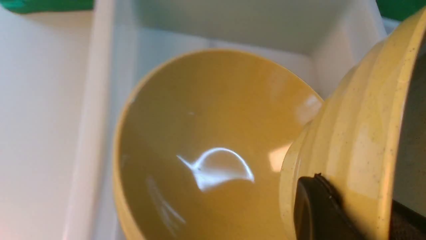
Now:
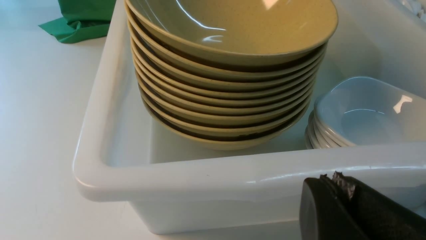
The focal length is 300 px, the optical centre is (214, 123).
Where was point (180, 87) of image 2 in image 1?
out of view
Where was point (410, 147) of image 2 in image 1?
out of view
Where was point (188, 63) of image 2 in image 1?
out of view
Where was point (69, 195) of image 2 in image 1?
out of view
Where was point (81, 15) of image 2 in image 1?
out of view
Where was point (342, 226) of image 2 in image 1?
on the gripper
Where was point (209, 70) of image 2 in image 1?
out of view
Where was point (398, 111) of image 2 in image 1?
out of view
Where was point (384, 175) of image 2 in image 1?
out of view
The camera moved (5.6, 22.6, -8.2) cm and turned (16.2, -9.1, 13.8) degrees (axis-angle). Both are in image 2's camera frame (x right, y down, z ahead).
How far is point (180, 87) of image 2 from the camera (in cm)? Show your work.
Match in image 1: out of view, so can't triangulate
Depth ≈ 28.4 cm
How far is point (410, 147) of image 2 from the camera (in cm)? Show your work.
Match in image 1: out of view, so can't triangulate
Depth ≈ 23.6 cm
